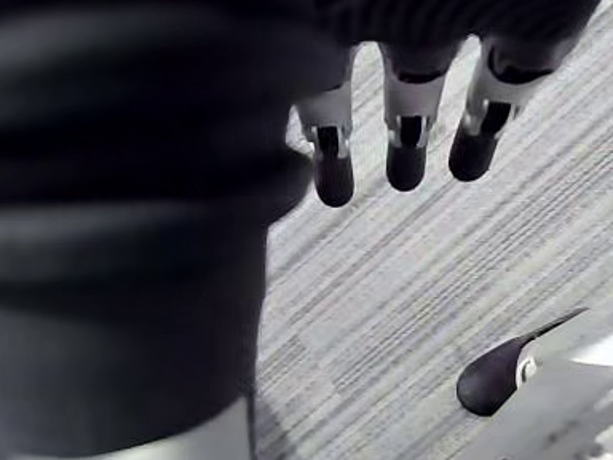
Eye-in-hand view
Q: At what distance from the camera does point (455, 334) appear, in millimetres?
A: Roughly 597 millimetres from the viewpoint.
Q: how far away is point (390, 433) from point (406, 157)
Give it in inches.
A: ~20.3 inches
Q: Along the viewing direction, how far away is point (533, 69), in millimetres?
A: I'd estimate 111 millimetres.
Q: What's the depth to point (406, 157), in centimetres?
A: Looks like 17.6 centimetres.
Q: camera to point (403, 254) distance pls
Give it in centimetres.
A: Estimated at 65.5 centimetres.
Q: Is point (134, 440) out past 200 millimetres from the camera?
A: no
